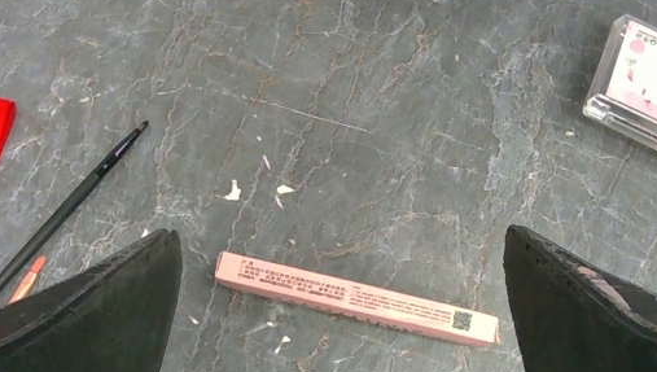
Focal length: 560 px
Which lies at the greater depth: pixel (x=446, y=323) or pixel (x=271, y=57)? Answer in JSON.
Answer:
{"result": "pixel (x=271, y=57)"}
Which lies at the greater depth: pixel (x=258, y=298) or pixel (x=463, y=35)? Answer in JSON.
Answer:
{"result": "pixel (x=463, y=35)"}
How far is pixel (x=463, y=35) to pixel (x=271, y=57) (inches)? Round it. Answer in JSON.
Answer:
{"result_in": 4}
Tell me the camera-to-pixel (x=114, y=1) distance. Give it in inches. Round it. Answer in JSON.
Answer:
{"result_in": 12}
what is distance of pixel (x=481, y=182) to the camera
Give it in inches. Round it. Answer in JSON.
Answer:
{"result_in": 11}
